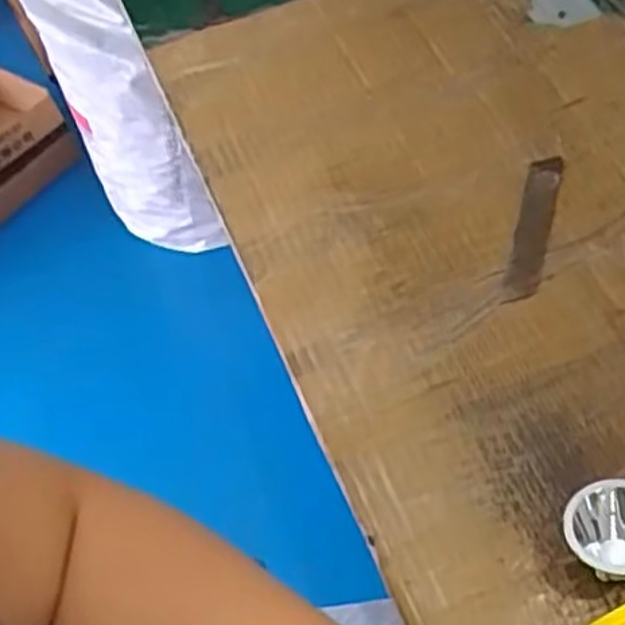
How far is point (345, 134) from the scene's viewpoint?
1.688 ft

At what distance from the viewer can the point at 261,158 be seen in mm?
512

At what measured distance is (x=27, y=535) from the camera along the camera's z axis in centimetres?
32.8

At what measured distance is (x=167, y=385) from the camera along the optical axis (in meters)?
1.46

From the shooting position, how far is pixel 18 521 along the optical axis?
328 millimetres

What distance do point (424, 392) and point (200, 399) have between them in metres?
1.06

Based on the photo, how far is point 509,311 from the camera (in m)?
0.43

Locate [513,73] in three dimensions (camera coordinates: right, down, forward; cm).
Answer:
(12.6, -14.8, 53.2)

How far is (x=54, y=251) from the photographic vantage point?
1449mm

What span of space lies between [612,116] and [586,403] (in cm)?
19.4

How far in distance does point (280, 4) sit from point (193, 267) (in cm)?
83.5

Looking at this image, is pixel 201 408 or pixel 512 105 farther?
pixel 201 408

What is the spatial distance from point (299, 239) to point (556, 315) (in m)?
0.15

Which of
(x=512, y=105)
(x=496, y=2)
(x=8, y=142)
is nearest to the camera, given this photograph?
(x=512, y=105)

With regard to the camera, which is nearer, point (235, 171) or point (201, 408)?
point (235, 171)

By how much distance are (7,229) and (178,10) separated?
920 millimetres

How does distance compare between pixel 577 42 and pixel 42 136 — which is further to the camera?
pixel 42 136

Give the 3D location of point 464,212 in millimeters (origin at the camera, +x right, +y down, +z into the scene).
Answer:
(85, -55, 472)

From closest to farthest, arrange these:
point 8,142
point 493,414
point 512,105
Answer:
point 493,414
point 512,105
point 8,142

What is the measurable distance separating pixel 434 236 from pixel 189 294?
98.8 cm

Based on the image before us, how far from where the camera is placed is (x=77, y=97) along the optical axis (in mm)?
1275

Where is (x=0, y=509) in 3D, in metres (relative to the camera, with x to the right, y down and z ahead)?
(-0.111, 0.072, 0.324)

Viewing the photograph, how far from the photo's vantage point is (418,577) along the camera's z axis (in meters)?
0.36
